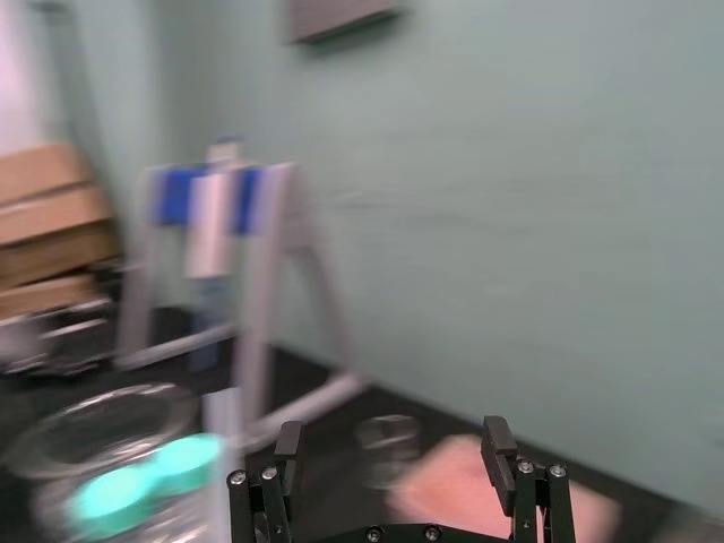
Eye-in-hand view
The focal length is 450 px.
Q: Say which is nearer to the lens: pixel (26, 20) or pixel (169, 270).
A: Pixel (169, 270)
Q: Depth of pixel (299, 348) from the viewer (cm)?
A: Roughly 111.4 centimetres
Q: How far are pixel (26, 20) and pixel (345, 353) from each other (cm)?
A: Roughly 239.8 centimetres
Q: Give me the depth of pixel (694, 442). Report lengths in cm.
A: Roughly 56.9 centimetres
Q: What's the camera's distance to pixel (345, 353) (cm)?
A: Roughly 51.9 centimetres
Q: Say whether pixel (444, 240) is located less than 100 centimetres from the camera that shot this.
A: Yes
